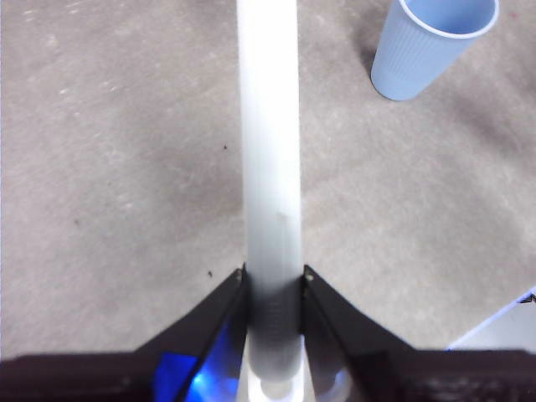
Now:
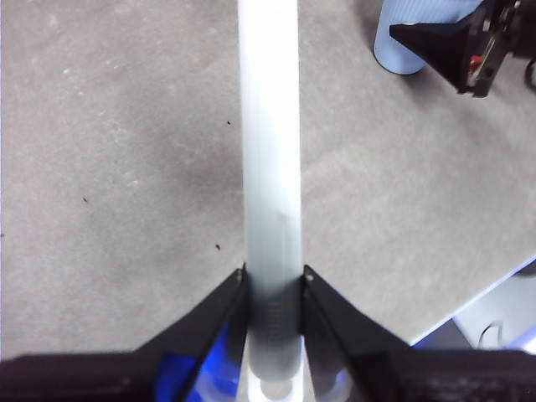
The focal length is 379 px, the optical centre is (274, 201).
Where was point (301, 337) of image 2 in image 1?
on the gripper
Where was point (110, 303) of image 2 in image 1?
[97, 331]
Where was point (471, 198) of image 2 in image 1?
[467, 230]
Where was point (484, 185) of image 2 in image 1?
[479, 218]
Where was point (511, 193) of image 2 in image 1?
[506, 226]
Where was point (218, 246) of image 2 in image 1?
[210, 273]
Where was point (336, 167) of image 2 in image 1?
[331, 196]
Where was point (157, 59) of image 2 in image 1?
[155, 81]
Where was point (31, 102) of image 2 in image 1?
[26, 121]
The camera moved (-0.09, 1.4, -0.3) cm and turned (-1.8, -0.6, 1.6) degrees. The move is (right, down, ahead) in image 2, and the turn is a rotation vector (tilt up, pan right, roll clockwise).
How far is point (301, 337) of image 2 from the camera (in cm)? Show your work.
In image 1: it moves with the camera, so can't triangulate
Depth by eye ≈ 12.3 cm
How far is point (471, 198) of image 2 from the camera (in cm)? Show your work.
In image 1: (467, 230)
Lens distortion: small
Without the rotation = (467, 230) rotated by (1.8, 0.6, -1.6) degrees = (472, 213)
Parallax in y = 213 − 198 = 15 px
Pixels from centre = 213 − 201 = 12 px
Depth = (focal length × move down − pixels from centre × move ahead) ÷ parallax = (379 × 1.4 − 12 × (-0.3)) ÷ 15 = (530.6 − (-3.6)) ÷ 15 = 534.2 ÷ 15 = 35.6 cm
